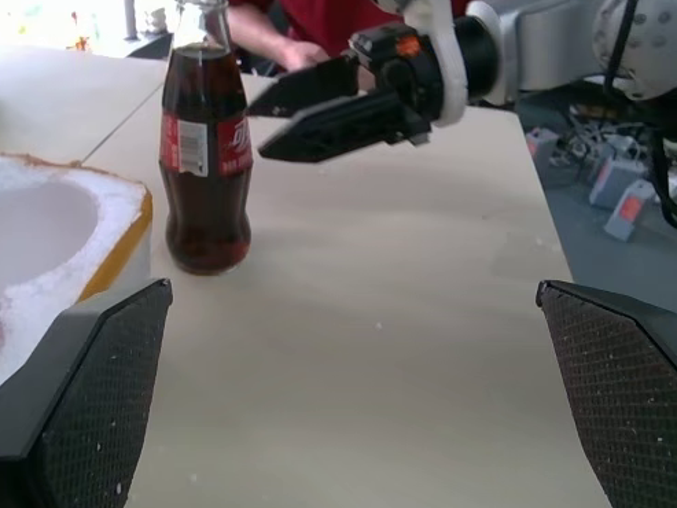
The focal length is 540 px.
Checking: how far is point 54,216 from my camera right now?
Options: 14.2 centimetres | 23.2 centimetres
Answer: 23.2 centimetres
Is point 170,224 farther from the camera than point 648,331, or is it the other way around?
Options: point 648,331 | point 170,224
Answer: point 170,224
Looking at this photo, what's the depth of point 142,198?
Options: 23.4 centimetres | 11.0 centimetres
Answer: 23.4 centimetres
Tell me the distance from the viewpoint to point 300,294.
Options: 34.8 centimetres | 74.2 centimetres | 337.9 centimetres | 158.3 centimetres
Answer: 34.8 centimetres
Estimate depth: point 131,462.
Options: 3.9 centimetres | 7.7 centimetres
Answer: 7.7 centimetres
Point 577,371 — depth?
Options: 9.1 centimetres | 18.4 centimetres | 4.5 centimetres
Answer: 9.1 centimetres
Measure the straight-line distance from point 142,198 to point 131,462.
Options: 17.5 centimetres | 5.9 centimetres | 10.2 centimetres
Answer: 17.5 centimetres
